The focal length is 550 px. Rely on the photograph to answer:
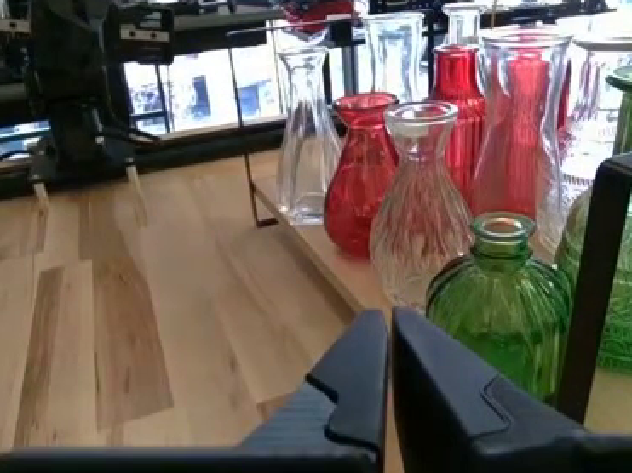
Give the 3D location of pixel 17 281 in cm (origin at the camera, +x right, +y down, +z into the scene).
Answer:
(-25.8, 3.9, 48.5)

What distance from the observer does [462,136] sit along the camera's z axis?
13.81 inches

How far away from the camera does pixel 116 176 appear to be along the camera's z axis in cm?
70.9

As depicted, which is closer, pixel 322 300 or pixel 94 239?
pixel 322 300

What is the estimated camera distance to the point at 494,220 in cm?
23.4

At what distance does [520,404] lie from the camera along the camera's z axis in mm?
66

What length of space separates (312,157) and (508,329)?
242mm

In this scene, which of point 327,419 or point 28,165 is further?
point 28,165

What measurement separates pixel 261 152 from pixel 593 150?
20.12 inches

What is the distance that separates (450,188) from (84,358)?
26.8 cm

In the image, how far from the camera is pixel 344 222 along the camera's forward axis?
36.8cm

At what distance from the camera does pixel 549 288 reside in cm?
22.2

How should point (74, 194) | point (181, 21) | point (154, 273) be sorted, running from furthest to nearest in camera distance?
point (181, 21) > point (74, 194) > point (154, 273)

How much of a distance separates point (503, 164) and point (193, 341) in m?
0.239

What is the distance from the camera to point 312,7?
2610mm

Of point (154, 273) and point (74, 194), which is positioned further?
point (74, 194)

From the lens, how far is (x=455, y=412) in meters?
0.064

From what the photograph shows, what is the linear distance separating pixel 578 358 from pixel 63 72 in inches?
24.76

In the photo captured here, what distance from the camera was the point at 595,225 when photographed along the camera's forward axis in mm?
138

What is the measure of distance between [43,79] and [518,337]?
603mm

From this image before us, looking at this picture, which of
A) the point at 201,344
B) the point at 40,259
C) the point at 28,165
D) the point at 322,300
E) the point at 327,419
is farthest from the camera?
the point at 28,165

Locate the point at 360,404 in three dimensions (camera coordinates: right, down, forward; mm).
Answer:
(5, 20, 67)

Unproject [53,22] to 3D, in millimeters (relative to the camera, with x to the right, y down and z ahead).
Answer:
(-225, -184, 480)
